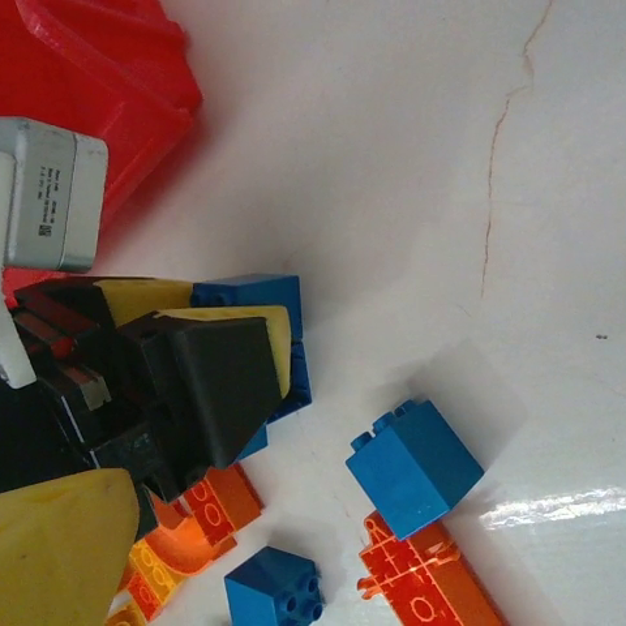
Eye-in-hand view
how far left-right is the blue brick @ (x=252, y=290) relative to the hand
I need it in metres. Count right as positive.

-0.061

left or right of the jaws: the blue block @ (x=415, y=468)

right

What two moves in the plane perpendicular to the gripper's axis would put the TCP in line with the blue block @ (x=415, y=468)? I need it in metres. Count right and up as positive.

(0.010, -0.065)

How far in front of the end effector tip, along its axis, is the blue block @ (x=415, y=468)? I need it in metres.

0.076

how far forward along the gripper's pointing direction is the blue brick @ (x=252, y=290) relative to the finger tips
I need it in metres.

0.140

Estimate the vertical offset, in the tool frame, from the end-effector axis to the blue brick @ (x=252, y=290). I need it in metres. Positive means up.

-0.022

